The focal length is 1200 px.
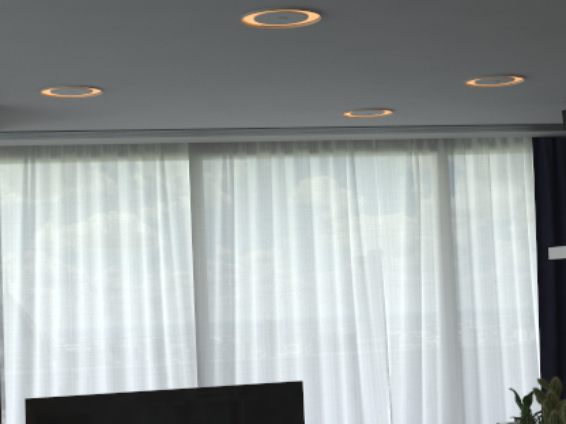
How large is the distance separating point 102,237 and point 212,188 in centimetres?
67

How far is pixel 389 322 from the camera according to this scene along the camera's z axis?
6.96 meters

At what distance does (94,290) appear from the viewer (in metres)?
6.66

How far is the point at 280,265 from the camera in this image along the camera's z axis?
686 cm

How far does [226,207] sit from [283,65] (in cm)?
229

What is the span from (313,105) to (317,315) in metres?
1.72

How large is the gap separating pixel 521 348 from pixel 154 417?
106 inches

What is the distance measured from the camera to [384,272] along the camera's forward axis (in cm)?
698

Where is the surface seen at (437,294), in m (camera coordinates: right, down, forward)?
(0.91, 0.48, 7.07)

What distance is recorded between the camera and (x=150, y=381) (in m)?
6.71

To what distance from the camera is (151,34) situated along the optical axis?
3.92m

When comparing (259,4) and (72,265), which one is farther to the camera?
(72,265)

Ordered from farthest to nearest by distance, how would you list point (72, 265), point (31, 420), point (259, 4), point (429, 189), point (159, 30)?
point (429, 189)
point (72, 265)
point (31, 420)
point (159, 30)
point (259, 4)

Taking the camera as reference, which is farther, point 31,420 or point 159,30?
point 31,420

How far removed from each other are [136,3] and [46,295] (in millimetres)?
3390

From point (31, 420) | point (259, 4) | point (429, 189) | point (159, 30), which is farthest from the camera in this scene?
point (429, 189)

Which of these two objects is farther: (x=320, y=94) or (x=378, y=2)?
(x=320, y=94)

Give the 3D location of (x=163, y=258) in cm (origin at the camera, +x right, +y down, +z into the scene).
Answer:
(-67, 26, 677)

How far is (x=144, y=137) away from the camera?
6.43m

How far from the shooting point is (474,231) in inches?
282

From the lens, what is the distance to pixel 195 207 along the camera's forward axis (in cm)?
678

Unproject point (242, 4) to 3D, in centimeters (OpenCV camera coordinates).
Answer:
(-12, -62, 356)

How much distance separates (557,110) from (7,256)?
3.03m
